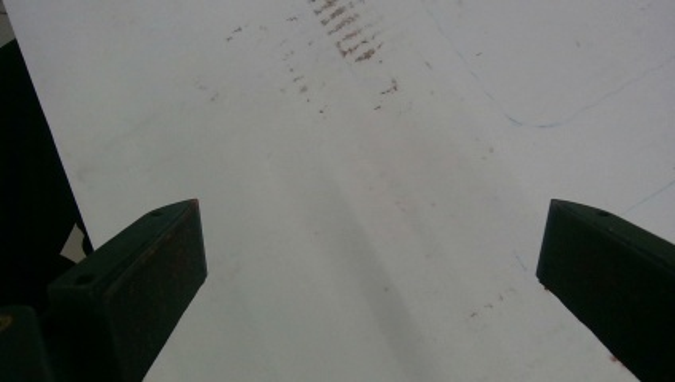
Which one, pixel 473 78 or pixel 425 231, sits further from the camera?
pixel 473 78

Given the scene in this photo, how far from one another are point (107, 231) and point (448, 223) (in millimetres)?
238

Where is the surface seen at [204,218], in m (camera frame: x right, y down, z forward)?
(-0.093, 0.020, 0.243)

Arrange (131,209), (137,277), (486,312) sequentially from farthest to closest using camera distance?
(131,209) → (486,312) → (137,277)

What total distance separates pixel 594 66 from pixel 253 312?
303 millimetres

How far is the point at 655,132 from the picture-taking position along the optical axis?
0.795 ft

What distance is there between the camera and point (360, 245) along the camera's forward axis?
0.234 metres

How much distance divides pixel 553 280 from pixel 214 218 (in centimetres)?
20.8

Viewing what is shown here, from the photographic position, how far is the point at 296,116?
257 millimetres

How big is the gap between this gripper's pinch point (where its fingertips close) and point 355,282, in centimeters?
12.8

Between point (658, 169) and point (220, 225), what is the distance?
11.99 inches

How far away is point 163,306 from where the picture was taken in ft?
0.240

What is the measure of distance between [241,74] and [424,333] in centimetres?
22.8

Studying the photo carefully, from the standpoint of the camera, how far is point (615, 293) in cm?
7.1

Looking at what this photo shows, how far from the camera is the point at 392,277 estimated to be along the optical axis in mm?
228

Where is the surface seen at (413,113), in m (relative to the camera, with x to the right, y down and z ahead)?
(0.056, -0.056, 0.253)

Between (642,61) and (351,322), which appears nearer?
(351,322)

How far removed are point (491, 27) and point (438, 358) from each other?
0.801 feet

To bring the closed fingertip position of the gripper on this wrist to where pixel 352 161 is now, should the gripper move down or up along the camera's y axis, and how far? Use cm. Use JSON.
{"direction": "up", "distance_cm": 2.7}

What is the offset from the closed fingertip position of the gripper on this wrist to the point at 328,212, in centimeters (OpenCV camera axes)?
(-1.5, 0.9, 12.7)

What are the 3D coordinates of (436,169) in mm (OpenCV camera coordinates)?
(70, -15, 243)

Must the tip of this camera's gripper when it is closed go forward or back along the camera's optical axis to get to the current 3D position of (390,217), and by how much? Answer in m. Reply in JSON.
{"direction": "forward", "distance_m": 0.125}

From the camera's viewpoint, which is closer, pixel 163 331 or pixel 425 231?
pixel 163 331

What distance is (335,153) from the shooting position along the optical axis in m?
0.249

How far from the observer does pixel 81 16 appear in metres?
0.285

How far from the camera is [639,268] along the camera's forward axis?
6.6cm

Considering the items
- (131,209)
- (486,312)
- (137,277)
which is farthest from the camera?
(131,209)
